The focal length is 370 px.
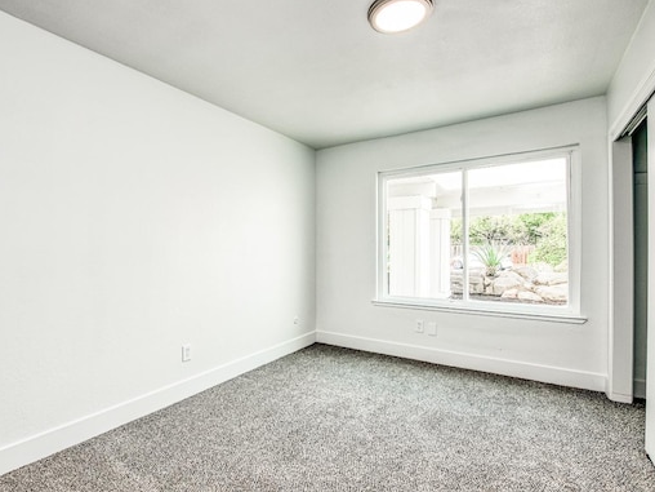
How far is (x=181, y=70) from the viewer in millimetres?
2476

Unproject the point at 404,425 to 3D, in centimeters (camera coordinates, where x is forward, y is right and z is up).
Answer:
(249, 49, -117)

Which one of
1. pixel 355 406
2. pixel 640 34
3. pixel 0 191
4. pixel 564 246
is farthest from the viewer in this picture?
pixel 564 246

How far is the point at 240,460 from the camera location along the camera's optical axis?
1997 millimetres

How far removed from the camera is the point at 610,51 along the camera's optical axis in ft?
8.03

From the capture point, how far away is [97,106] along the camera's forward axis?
2.23 metres

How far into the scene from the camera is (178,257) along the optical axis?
9.13 ft

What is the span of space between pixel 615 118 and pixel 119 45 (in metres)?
3.39

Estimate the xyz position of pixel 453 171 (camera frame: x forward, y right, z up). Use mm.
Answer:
(3867, 1252, 758)

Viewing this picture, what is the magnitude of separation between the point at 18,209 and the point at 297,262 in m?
2.71

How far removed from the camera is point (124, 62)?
2.35 m

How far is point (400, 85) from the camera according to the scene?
9.32 feet

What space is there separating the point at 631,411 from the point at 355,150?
324 cm

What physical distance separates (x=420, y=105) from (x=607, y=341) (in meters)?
2.41

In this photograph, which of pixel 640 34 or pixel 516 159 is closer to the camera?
pixel 640 34

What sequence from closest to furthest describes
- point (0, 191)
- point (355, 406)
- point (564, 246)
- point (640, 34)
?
point (0, 191)
point (640, 34)
point (355, 406)
point (564, 246)

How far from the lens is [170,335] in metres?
2.72

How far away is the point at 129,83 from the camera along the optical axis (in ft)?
7.93

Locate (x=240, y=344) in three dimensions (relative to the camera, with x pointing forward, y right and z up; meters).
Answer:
(3.39, -0.81, -0.91)

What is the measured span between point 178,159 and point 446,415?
2.70 meters

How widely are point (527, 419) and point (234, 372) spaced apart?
227cm

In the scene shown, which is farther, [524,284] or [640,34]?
[524,284]

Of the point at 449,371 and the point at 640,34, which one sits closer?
the point at 640,34
